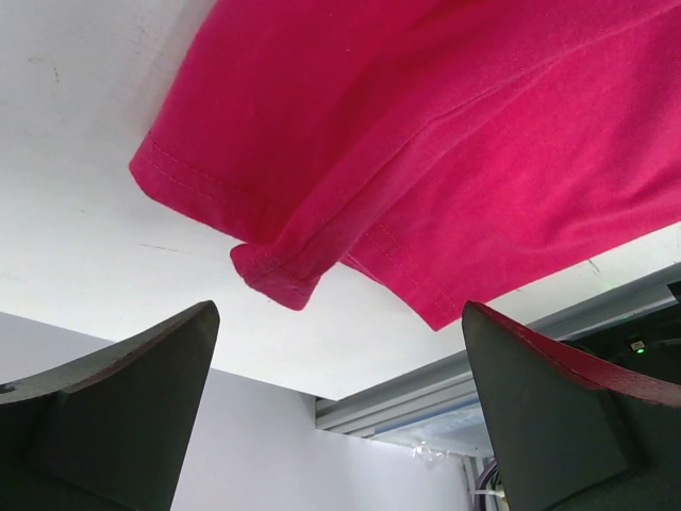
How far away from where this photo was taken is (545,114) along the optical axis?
143mm

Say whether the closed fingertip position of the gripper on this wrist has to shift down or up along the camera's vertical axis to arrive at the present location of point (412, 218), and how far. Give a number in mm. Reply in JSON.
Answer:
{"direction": "up", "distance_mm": 36}

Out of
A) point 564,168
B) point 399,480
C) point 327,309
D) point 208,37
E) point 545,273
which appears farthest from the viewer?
point 399,480

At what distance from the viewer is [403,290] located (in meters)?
0.220

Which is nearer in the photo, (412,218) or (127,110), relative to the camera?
(127,110)

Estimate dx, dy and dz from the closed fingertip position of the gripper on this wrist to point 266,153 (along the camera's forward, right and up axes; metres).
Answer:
(0.001, -0.026, 0.056)

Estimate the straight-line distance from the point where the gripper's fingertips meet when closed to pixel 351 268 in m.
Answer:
0.072

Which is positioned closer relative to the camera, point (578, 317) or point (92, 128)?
point (92, 128)

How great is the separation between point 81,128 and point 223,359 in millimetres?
200

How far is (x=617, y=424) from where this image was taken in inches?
2.59

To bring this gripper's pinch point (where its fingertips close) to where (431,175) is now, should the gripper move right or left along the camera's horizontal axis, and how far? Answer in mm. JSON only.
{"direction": "right", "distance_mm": 36}

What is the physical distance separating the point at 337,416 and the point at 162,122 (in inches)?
14.59

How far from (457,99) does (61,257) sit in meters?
0.194

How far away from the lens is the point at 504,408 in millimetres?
111

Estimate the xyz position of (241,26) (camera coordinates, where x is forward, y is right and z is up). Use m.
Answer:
(0.116, -0.029, 0.066)

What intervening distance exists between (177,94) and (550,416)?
0.135m

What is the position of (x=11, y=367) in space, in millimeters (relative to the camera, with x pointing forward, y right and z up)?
(291, -234, -74)

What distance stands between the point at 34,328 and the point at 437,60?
32.2 cm

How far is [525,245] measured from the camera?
0.200 meters

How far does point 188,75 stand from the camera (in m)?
0.126

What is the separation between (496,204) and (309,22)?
0.343 ft

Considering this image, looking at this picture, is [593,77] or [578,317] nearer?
[593,77]

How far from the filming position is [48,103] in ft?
0.449

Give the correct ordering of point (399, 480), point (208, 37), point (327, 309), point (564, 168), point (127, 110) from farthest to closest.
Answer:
1. point (399, 480)
2. point (327, 309)
3. point (564, 168)
4. point (127, 110)
5. point (208, 37)

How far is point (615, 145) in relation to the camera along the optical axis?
155mm

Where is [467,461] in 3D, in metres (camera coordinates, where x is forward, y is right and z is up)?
(0.595, 0.179, -0.286)

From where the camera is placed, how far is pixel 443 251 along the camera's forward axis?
200mm
